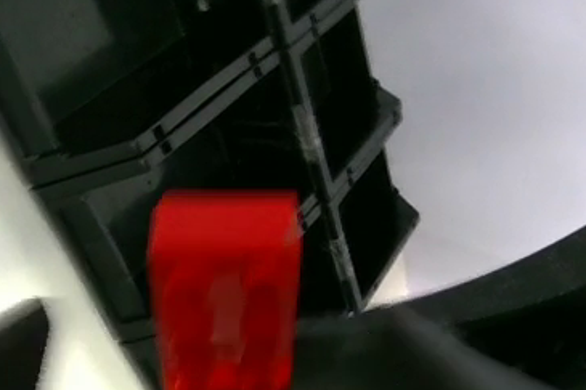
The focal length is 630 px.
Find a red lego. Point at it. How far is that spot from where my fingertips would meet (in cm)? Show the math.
Where the fingertips would meet: pixel (212, 310), depth ~ 14.9 cm
Red lego: pixel (223, 251), depth ~ 13.2 cm
Forward = object depth - fingertip depth = 13.2 - 14.9 = -1.7 cm
Right of the fingertips ~ 0.3 cm
Down from the fingertips ~ -1.4 cm
Total distance = sqrt(forward**2 + right**2 + down**2) = sqrt((-1.7)**2 + 0.3**2 + (-1.4)**2) = 2.2 cm
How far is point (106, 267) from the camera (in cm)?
37.0
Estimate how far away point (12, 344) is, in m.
0.13
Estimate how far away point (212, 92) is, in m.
0.36
